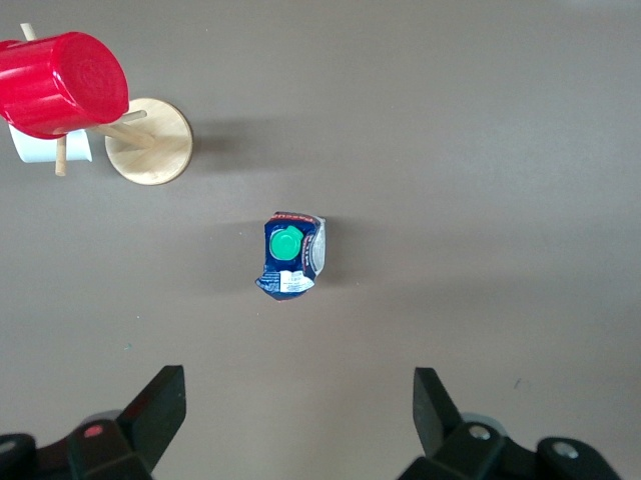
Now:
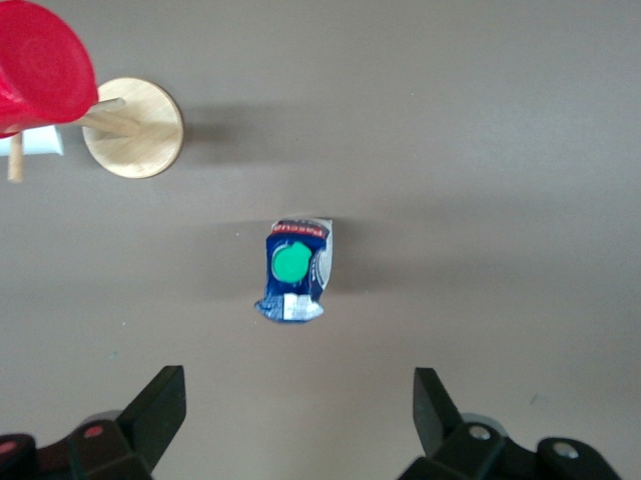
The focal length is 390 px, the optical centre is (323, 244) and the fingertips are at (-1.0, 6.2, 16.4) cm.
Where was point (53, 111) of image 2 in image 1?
[98, 114]
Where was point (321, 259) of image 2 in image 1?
[314, 248]
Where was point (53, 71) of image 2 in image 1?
[99, 84]
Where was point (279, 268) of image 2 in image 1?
[276, 248]
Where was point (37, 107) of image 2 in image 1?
[87, 110]
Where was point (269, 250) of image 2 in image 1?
[267, 234]
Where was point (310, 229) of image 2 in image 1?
[303, 217]
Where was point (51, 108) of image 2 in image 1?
[97, 112]
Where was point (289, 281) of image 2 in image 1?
[284, 259]
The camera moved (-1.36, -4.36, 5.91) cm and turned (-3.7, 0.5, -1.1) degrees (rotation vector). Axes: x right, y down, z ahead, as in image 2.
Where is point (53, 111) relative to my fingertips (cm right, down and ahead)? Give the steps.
In image 1: (98, 114)
Lens distortion: small
Without the rotation = (98, 114) rotated by (3.7, -0.5, 1.1) degrees = (91, 80)
Disparity in x = 91 - 53 = 38 px
Pixels from centre = 91 - 323 = -232 px
Depth = (focal length * move right - pixels from centre * move ahead) / disparity = (390 * (-1.36) - (-232) * 5.91) / 38 = (-530.4 - (-1371.12)) / 38 = 840.72 / 38 = 22.1 cm
Right of the camera ≈ -15.5 cm
Down from the camera ≈ -7.6 cm
Offset = (right, down, depth) - fingertips = (-15.5, -7.6, 22.1) - (-1.0, 6.2, 16.4) = (-14.5, -13.8, 5.7) cm
Is that point where the fingertips would close? no
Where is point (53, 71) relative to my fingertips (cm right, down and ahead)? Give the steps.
In image 1: (99, 84)
Lens distortion: small
Without the rotation = (99, 84) rotated by (3.7, -0.5, 1.1) degrees = (91, 48)
Disparity in x = 91 - 53 = 38 px
Pixels from centre = 91 - 323 = -232 px
Depth = (focal length * move right - pixels from centre * move ahead) / disparity = (390 * (-1.36) - (-232) * 5.91) / 38 = (-530.4 - (-1371.12)) / 38 = 840.72 / 38 = 22.1 cm
Right of the camera ≈ -15.5 cm
Down from the camera ≈ -9.9 cm
Offset = (right, down, depth) - fingertips = (-15.5, -9.9, 22.1) - (-1.0, 6.2, 16.4) = (-14.5, -16.1, 5.7) cm
Is that point where the fingertips would close? no
